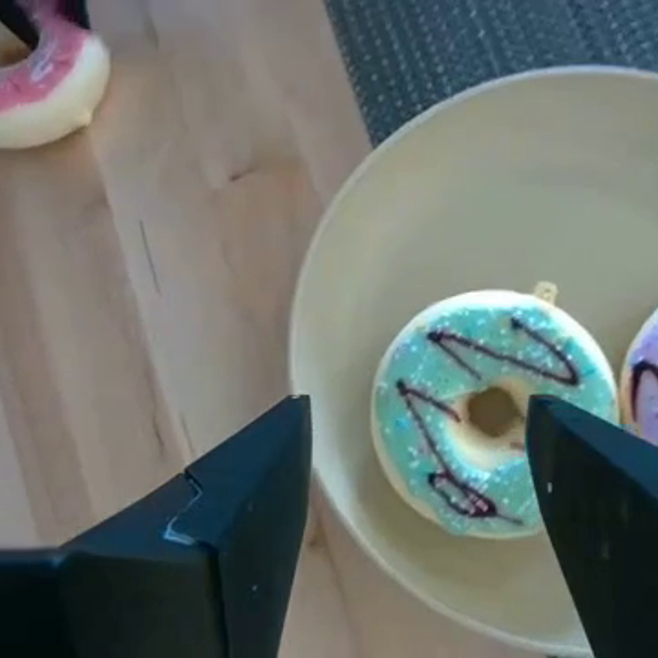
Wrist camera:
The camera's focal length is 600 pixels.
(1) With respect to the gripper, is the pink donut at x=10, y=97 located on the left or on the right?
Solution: Left, as far as I can tell.
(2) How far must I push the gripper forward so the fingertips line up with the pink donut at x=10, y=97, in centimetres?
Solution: 17.3 cm along the approach axis.
